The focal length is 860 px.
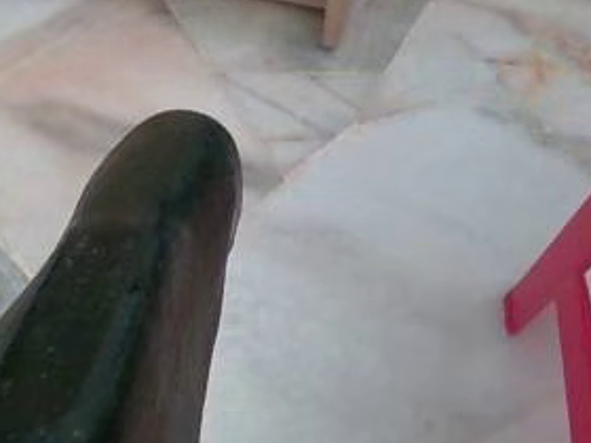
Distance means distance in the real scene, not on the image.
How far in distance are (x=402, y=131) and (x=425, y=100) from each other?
1.96 inches

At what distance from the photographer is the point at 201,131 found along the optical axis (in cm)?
9.8

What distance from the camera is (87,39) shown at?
84.7 cm

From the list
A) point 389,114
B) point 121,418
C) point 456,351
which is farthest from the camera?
point 389,114

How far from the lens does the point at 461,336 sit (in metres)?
0.688

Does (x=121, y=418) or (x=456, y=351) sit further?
(x=456, y=351)

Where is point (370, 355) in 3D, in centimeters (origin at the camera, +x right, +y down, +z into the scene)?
(5.9, 10.3, 67.5)

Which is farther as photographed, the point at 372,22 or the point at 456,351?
the point at 372,22

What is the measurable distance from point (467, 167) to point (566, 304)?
0.759 ft

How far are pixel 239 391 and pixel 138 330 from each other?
0.600 m

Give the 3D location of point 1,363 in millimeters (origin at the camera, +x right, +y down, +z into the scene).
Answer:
(-21, 10, 64)

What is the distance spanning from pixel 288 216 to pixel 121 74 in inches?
8.85

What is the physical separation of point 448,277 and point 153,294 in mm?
666

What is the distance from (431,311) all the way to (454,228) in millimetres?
87

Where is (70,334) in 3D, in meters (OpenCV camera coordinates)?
(-0.016, 0.008, 0.065)

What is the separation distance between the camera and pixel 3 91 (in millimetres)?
804

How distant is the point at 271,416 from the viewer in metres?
0.644

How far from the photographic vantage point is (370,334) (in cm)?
68.6

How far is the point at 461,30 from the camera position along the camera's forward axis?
2.929 feet

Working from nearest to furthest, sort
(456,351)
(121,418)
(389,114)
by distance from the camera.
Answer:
(121,418), (456,351), (389,114)

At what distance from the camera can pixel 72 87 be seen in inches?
31.89

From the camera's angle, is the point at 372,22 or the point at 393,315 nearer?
the point at 393,315

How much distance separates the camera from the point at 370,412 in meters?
0.649
